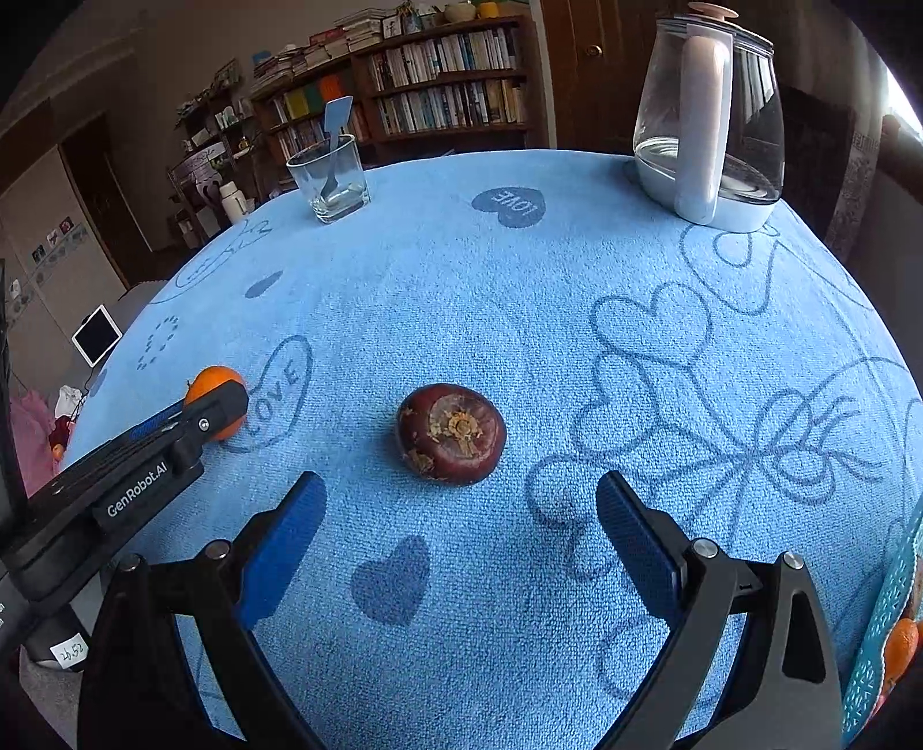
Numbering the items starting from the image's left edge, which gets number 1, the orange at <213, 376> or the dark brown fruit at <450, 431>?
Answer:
the orange
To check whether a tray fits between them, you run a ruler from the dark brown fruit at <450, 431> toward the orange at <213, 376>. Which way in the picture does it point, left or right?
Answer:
left
